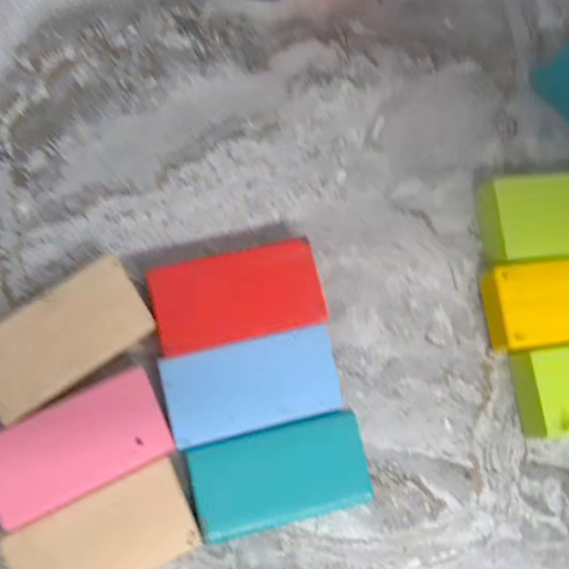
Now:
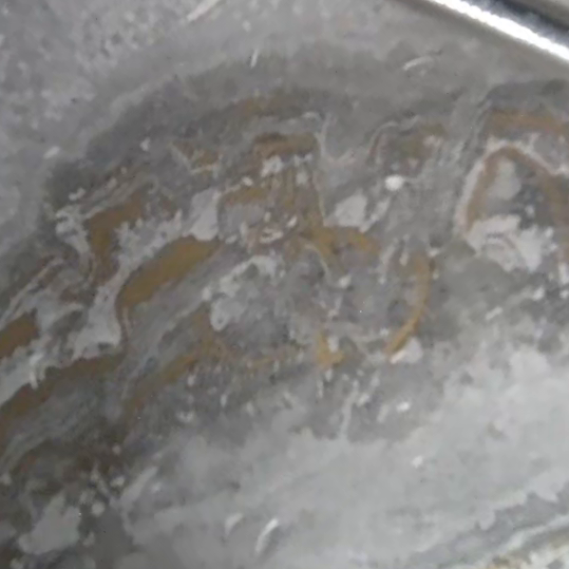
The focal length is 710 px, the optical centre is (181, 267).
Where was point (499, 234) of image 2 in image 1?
[173, 38]
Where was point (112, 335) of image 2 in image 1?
[45, 93]
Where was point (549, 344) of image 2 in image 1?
[202, 71]
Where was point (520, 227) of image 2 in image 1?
[180, 35]
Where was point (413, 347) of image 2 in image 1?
[152, 80]
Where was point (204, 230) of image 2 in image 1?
[70, 55]
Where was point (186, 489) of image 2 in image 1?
[81, 140]
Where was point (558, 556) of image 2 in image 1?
[229, 144]
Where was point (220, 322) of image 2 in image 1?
[81, 83]
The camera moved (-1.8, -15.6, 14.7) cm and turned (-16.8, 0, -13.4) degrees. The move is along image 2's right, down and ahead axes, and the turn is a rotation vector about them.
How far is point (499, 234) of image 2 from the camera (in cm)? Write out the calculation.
Match in image 1: (173, 38)
Lens distortion: small, but non-square pixels can throw off triangulation
Estimated depth ≈ 9.8 cm
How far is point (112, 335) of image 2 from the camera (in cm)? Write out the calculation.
Match in image 1: (45, 93)
Lens distortion: small, but non-square pixels can throw off triangulation
Estimated depth ≈ 9.4 cm
